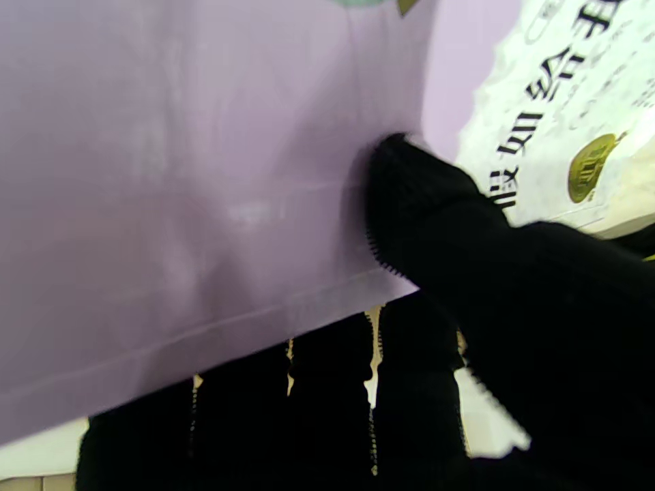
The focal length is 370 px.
Operator: How far away does the lilac cover at [162, 205] sit from the point where this was shot (centimetres)? Answer in JSON.
Robot: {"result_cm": 8.3}
Operator: How far back from the lens is the spot at [323, 326] (centimetres)? Answer in JSON.
Robot: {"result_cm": 10.5}
Operator: Which lies at the greater depth: the spot at [209, 75] or the spot at [256, 353]? Answer in JSON.
Robot: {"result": "spot at [256, 353]"}
Operator: Who is nearer to the camera, the spot at [148, 265] or the spot at [602, 139]? Answer in JSON.
Robot: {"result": "spot at [148, 265]"}
Operator: Can you tell how far the spot at [110, 84] is from the camera (centimetres)? Answer in JSON.
Robot: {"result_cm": 7.1}
Operator: Estimate the distance between the camera and the spot at [245, 73]. In centimetres, please. Answer in JSON.
Robot: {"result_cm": 7.9}
